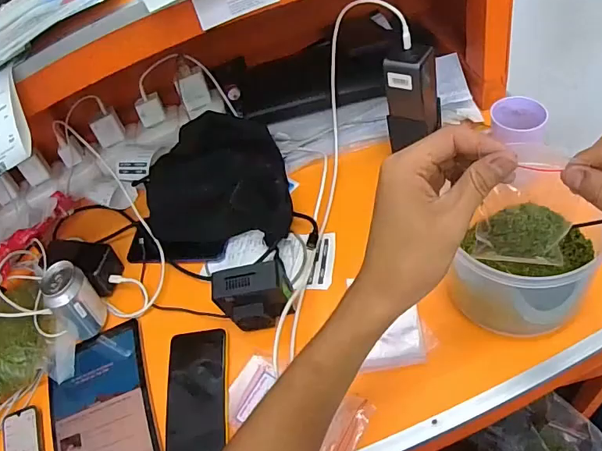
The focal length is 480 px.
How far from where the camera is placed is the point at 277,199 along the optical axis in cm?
59.4

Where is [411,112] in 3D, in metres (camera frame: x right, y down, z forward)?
(0.131, -0.140, 0.566)

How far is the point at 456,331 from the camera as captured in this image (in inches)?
18.53

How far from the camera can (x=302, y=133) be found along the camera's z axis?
0.685 metres

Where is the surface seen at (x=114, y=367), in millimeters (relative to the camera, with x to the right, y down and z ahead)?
(-246, 170, 555)

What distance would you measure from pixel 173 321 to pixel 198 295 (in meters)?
0.048

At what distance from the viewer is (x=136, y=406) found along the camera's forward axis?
512mm

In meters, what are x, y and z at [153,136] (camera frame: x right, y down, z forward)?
(-0.250, -0.142, 0.756)

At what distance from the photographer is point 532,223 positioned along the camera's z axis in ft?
0.961

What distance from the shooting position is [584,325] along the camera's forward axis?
43.5 centimetres

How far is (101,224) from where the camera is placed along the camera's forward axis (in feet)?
2.378

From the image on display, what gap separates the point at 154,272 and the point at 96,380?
0.165 m

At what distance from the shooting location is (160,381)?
0.523 m

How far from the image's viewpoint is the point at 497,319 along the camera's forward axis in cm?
43.4

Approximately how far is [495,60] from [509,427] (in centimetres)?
56.6
